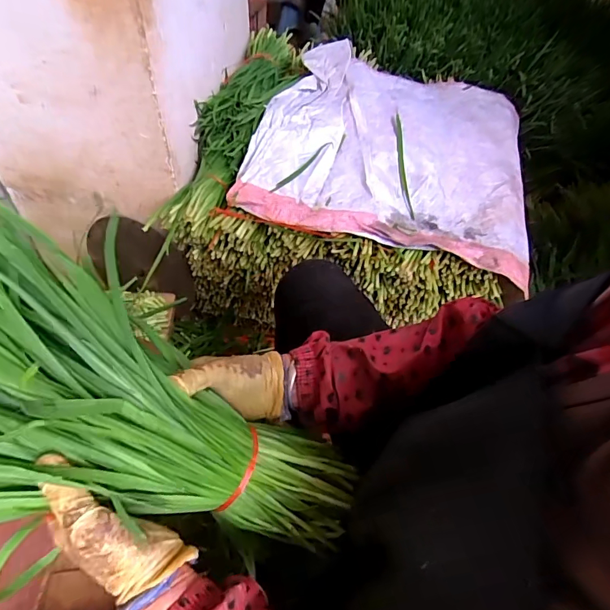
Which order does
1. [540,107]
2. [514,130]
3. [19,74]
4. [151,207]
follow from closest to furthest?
[19,74] < [151,207] < [514,130] < [540,107]

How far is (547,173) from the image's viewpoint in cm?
118.3

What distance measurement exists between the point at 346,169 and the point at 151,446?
630mm

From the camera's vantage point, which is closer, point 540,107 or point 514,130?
point 514,130

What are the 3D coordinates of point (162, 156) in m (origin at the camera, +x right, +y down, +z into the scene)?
(-0.250, -0.262, 0.745)

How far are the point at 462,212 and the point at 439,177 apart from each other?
0.266ft

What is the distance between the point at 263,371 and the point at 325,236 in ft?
1.272

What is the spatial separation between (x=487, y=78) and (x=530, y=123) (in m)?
0.159

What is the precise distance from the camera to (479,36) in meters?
1.141

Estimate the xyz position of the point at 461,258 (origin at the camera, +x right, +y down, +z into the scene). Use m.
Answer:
(0.270, -0.080, 0.729)

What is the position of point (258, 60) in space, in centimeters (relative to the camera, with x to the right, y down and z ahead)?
(-10.8, -57.7, 99.6)

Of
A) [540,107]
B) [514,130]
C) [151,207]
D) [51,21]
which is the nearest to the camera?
[51,21]

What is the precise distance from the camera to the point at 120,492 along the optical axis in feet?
1.051

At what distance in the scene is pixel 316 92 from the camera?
875 mm

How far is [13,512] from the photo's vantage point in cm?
28.4

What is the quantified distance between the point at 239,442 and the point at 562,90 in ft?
3.814

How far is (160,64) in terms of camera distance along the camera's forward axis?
0.673 meters

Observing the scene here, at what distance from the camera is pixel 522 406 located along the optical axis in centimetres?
26.4

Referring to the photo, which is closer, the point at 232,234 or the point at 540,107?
the point at 232,234

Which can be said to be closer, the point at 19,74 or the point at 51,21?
the point at 51,21

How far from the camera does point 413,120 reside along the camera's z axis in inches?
34.69

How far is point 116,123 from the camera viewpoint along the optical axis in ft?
2.324

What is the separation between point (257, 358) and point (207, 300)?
583mm
